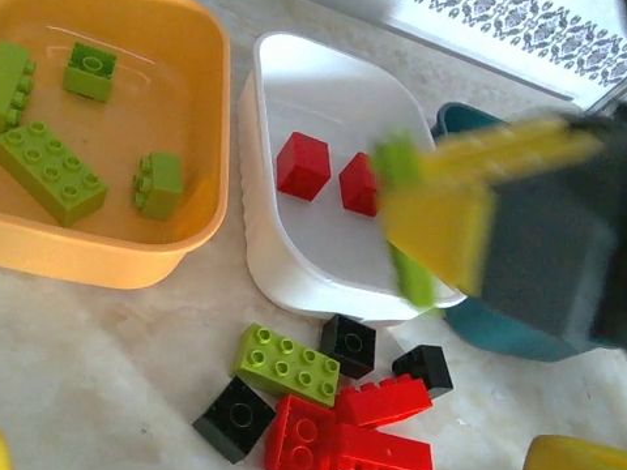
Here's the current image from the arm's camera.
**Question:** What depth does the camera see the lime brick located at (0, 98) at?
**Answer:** Around 0.303 meters

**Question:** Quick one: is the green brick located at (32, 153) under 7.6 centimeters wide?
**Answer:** Yes

